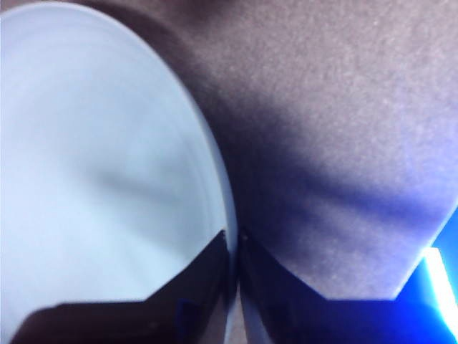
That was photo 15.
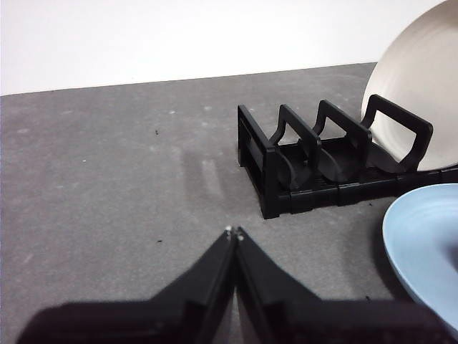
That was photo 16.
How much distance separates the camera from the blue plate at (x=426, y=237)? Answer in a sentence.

The z-distance from the camera to the blue plate at (x=426, y=237) is 295 mm.

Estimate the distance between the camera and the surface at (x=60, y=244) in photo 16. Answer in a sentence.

By my estimate, the surface at (x=60, y=244) in photo 16 is 299 mm from the camera.

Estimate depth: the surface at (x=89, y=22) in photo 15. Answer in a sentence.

Along the camera's viewing axis, the surface at (x=89, y=22) in photo 15 is 152 mm out.

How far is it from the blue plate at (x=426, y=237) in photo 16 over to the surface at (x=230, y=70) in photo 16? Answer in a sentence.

As the crow flies, the blue plate at (x=426, y=237) in photo 16 to the surface at (x=230, y=70) in photo 16 is 579 mm.

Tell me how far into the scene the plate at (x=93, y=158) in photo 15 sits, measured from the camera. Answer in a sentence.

Along the camera's viewing axis, the plate at (x=93, y=158) in photo 15 is 170 mm out.

